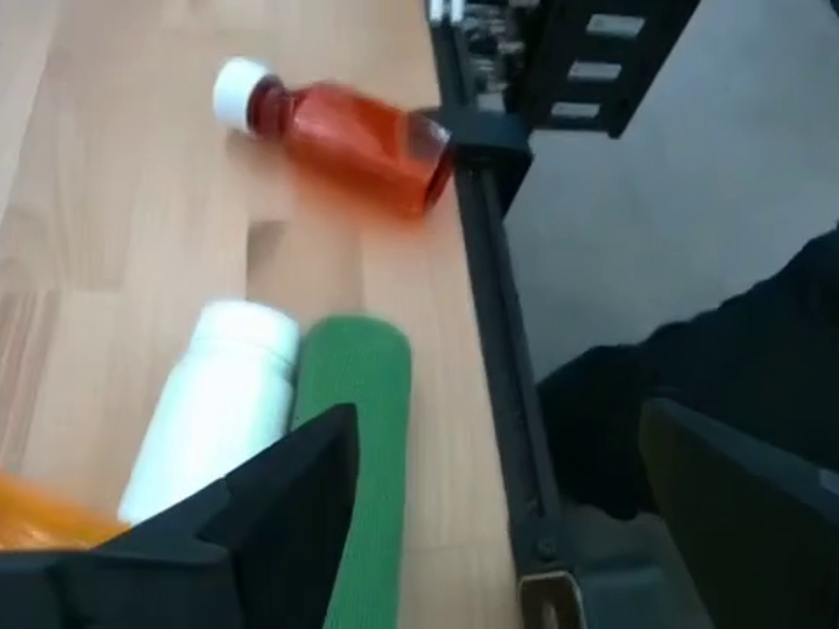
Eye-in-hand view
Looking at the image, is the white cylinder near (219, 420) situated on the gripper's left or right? From what I can see, left.
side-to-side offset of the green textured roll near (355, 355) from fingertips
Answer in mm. My estimate is 39 mm left.
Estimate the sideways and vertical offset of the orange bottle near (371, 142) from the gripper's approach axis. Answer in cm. The alignment correction needed for the orange bottle near (371, 142) in gripper coordinates is 4.1 cm left and 4.5 cm up.
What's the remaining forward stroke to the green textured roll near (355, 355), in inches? About 2.8 in.
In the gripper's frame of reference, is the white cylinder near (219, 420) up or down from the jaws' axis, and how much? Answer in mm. In the gripper's own frame, the vertical correction needed to align with the white cylinder near (219, 420) is 28 mm down.
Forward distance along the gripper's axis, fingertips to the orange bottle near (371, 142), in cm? Roughly 15.3 cm.
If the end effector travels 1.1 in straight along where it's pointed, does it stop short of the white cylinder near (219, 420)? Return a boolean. true
